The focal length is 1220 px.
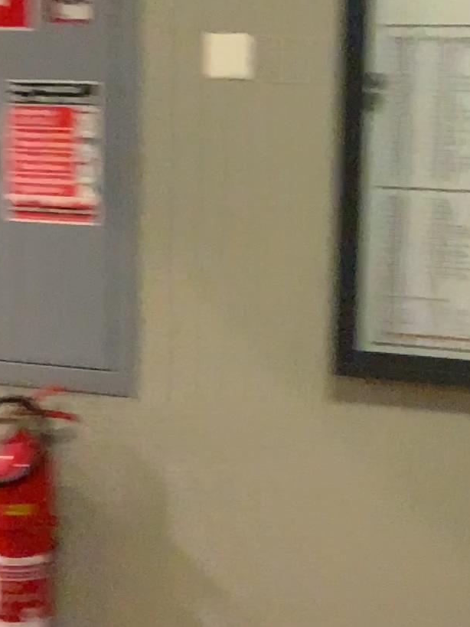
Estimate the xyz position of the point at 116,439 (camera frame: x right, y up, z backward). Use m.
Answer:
(-0.25, -0.26, -2.58)

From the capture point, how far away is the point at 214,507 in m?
2.53

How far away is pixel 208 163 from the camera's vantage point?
242 cm

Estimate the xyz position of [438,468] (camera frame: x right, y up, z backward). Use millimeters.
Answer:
(391, -295, -2363)

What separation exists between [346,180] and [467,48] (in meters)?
0.33

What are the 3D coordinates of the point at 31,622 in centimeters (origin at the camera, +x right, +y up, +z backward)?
(-43, -66, -265)

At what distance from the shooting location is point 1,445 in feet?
8.48

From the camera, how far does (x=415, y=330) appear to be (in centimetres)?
233

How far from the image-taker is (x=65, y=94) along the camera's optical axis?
2481 millimetres

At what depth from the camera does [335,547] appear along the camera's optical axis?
2455mm

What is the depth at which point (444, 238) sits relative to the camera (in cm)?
228

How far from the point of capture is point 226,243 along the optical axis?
7.98 feet

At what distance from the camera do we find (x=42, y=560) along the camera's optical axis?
8.67 feet
